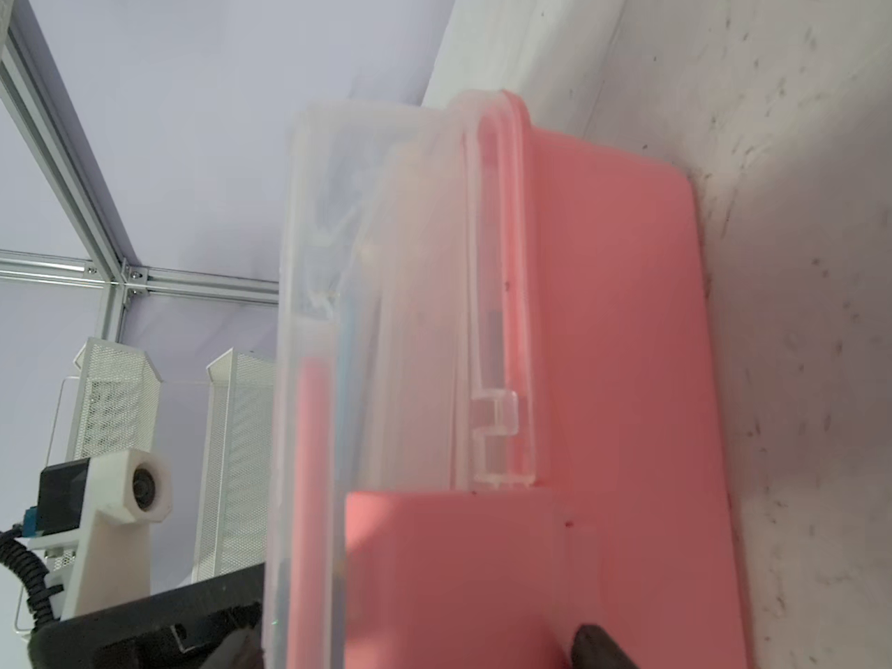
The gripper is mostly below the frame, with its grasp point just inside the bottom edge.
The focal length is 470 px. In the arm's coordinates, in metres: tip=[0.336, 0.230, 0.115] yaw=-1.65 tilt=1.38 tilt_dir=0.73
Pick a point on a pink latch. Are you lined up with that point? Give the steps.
Pink latch: at (444, 557)
Where the gripper would land if it went straight down: (796, 634)
Gap right in the picture ~ 0.018 m (as if seen from straight overhead; perspective puts the point's pixel left of the landing spot)
Gap up in the picture ~ 0.018 m
Picture right, in the arm's axes = (cos(yaw), sin(yaw)) = (cos(-1.65), sin(-1.65)) = (-0.079, -0.997)
Picture up, in the arm's axes = (-sin(yaw), cos(yaw)) = (0.997, -0.079)
Move = gap right * picture right + gap up * picture up = 0.018 * (-0.079, -0.997) + 0.018 * (0.997, -0.079) = (0.017, -0.019) m
Goal = tip + move = (0.336, 0.230) + (0.017, -0.019) = (0.353, 0.211) m
Distance to move = sqrt(0.017**2 + (-0.019)**2) = 0.025 m
Lined up (within 0.02 m)? 0.025 >= 0.02, so no
